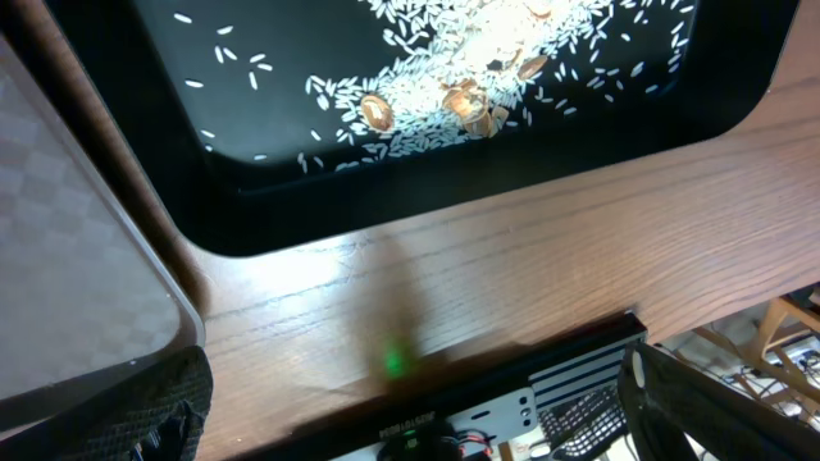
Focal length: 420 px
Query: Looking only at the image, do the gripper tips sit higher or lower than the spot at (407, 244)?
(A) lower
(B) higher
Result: (A)
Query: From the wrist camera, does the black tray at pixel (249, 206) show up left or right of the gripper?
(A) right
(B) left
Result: (B)
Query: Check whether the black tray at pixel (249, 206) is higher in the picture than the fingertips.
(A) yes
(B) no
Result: (A)
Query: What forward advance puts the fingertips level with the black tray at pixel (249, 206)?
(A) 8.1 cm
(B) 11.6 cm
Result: (B)
